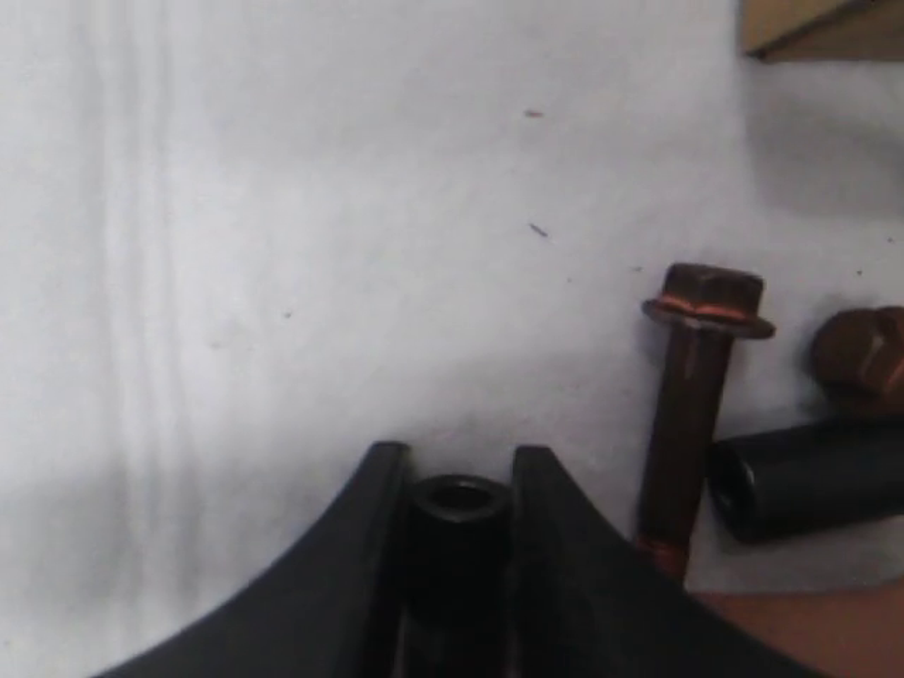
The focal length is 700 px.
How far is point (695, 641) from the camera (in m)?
0.065
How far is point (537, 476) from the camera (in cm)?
10.3
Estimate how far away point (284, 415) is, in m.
0.115
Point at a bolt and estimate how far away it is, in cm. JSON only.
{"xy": [708, 304], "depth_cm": 10.4}
